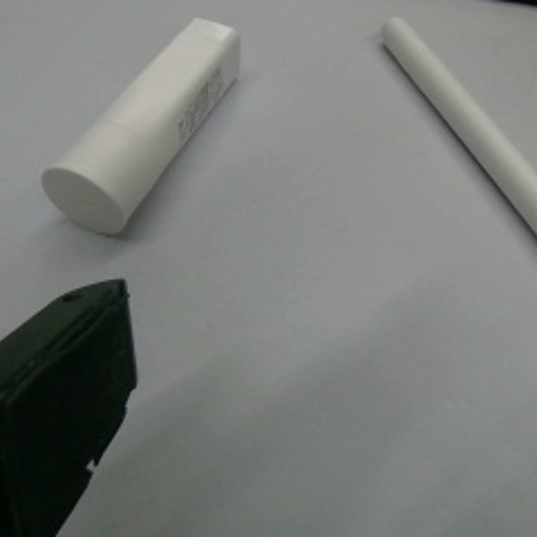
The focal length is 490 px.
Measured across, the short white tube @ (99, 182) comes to 1 inch.
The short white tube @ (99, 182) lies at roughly 5 inches from the camera.
